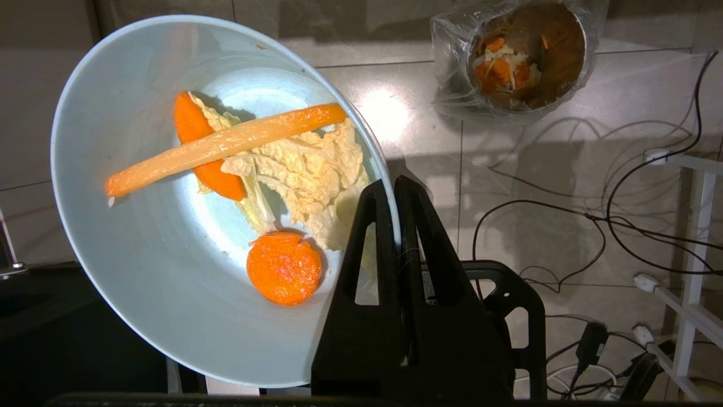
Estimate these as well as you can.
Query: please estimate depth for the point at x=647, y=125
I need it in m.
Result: 0.884
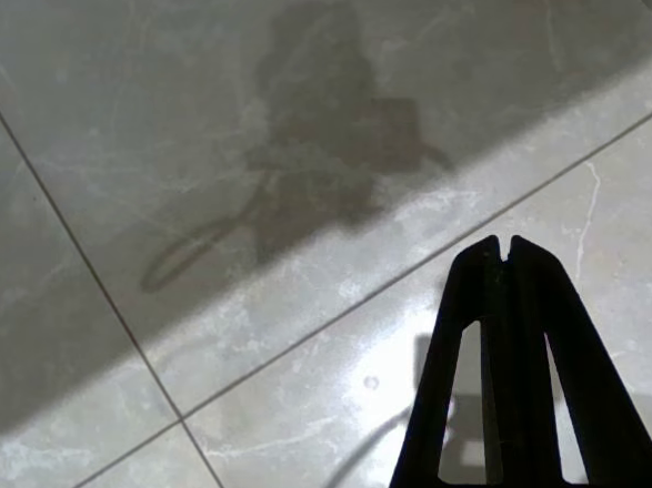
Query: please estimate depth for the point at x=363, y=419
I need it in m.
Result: 0.656
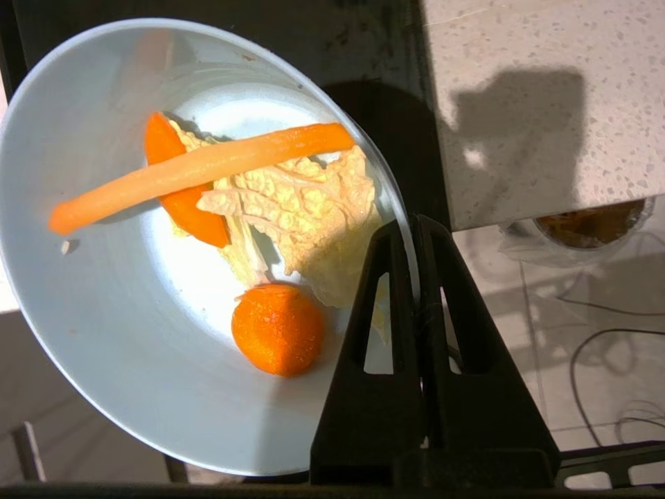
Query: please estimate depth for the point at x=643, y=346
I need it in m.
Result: 0.996
